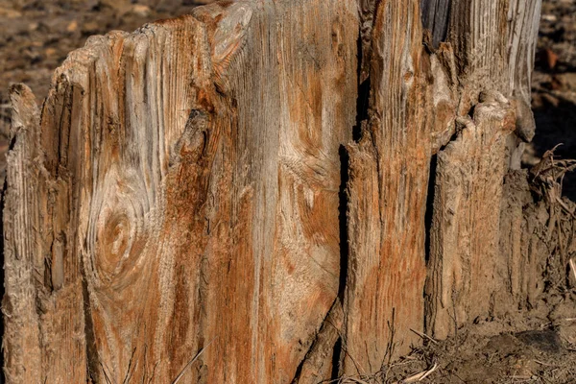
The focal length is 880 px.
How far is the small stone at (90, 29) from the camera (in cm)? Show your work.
Endpoints: (81, 29), (99, 29)
Physical size ~ 18.0 cm
Size in pixels = 99 - 81 = 18 px
Depth = focal length * physical size / size in pixels = 880 * 18.0 / 18 = 880.0 cm
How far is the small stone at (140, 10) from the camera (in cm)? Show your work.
Endpoints: (131, 7), (150, 11)
Physical size ~ 19.2 cm
Size in pixels = sqrt((150 - 131)**2 + (11 - 7)**2) = 19 px
Depth = focal length * physical size / size in pixels = 880 * 19.2 / 19 = 889.3 cm
